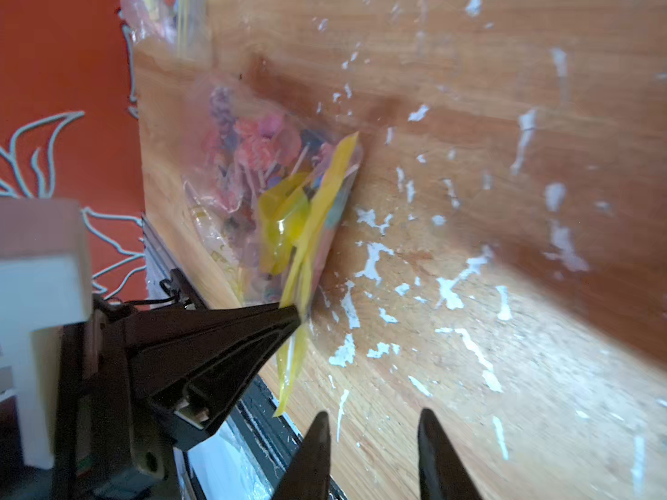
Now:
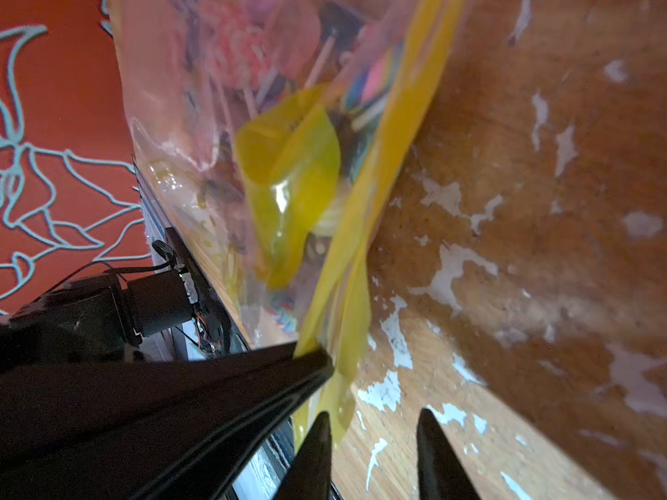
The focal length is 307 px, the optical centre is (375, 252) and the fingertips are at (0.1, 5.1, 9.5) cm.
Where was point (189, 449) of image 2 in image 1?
[232, 343]
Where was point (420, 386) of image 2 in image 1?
[364, 337]
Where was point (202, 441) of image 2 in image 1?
[238, 341]
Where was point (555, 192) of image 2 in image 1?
[409, 210]
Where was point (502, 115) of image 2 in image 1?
[387, 176]
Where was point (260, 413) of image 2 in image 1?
[262, 336]
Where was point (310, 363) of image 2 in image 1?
[287, 311]
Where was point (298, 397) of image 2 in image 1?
[282, 333]
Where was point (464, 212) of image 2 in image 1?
[376, 224]
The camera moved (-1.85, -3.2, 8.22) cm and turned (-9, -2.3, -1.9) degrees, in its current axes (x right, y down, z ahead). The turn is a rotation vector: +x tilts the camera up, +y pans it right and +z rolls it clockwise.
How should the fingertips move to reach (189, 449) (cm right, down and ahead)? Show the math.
Same point in image 1: (232, 343)
Lens distortion: small
Corrected for the turn = (232, 343) rotated by (9, 2.3, 1.9) degrees = (249, 287)
Disparity in y = 287 - 449 = -162 px
Pixels from centre = 287 - 252 = 35 px
Depth = (focal length * move down - pixels from centre * move ahead) / disparity = (307 * (-3.2) - 35 * 8.22) / (-162) = (-982.4 - 287.7) / (-162) = -1270.1 / (-162) = 7.8 cm
Right of the camera ~ -4.7 cm
Down from the camera ~ 4.7 cm
From the fingertips = (right, down, depth) - fingertips = (-4.7, 4.7, 7.8) - (0.1, 5.1, 9.5) = (-4.8, -0.4, -1.7) cm
Between the fingers? maybe
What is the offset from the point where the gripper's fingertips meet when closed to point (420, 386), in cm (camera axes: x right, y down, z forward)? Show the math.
Same point in image 1: (364, 337)
Lens distortion: small
Corrected for the turn = (364, 337) rotated by (9, 2.3, 1.9) degrees = (375, 287)
Disparity in y = 287 - 386 = -99 px
Pixels from centre = 287 - 252 = 35 px
Depth = (focal length * move down - pixels from centre * move ahead) / disparity = (307 * (-3.2) - 35 * 8.22) / (-99) = (-982.4 - 287.7) / (-99) = -1270.1 / (-99) = 12.8 cm
Right of the camera ~ 1.9 cm
Down from the camera ~ 5.2 cm
From the fingertips = (right, down, depth) - fingertips = (1.9, 5.2, 12.8) - (0.1, 5.1, 9.5) = (1.8, 0.1, 3.3) cm
Between the fingers? no
